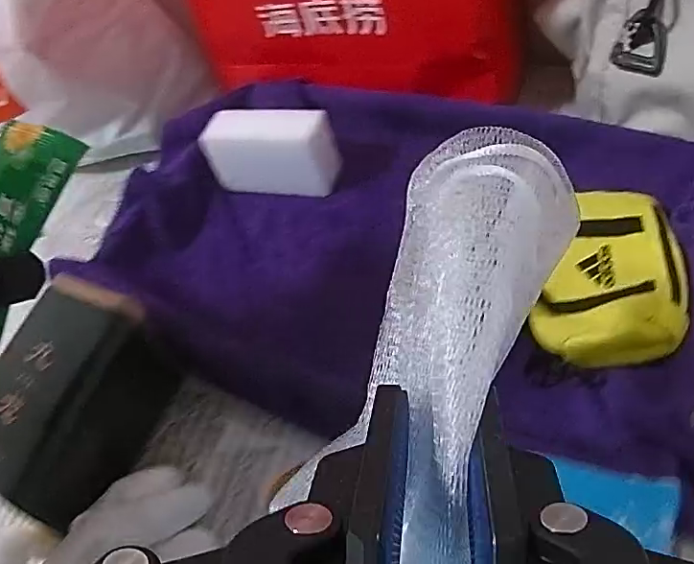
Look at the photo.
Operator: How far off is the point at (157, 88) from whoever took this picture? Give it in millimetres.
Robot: 438 mm
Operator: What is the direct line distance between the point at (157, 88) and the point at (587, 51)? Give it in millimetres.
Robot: 322 mm
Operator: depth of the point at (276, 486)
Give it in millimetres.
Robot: 266 mm
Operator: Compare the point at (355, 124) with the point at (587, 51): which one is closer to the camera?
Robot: the point at (587, 51)
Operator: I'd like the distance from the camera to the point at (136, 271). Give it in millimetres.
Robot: 357 mm
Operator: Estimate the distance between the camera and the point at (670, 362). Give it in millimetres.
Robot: 220 mm
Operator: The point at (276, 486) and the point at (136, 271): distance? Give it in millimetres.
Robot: 168 mm
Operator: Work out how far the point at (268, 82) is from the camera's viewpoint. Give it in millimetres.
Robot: 419 mm
